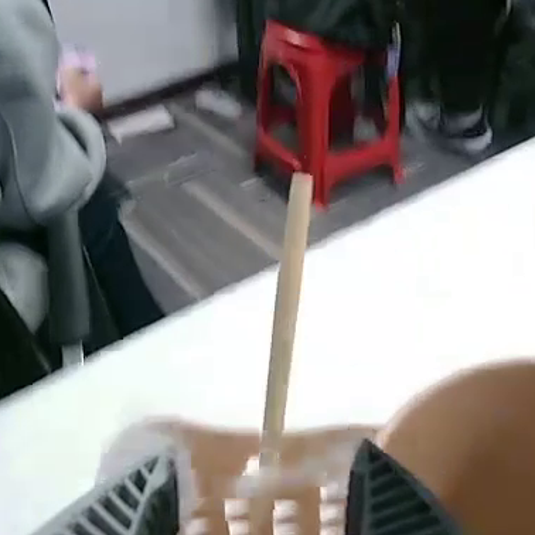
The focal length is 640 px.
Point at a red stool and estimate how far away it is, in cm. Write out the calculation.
Position in the image: (321, 67)
Edges: (326, 206), (333, 46)
Apparent size = √((333 − 326)² + (206 − 46)²) = 160 px
Actual size ≈ 38.6 cm
Distance from the camera = focal length × actual size / apparent size = 640 × 38.6 / 160 = 154.4 cm
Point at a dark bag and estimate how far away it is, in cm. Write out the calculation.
Position in the image: (347, 21)
Edges: (282, 24), (394, 24)
Apparent size = 394 − 282 = 112 px
Actual size ≈ 27.2 cm
Distance from the camera = focal length × actual size / apparent size = 640 × 27.2 / 112 = 155.4 cm
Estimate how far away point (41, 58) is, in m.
0.675
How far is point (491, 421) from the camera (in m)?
0.170
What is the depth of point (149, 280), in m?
1.573
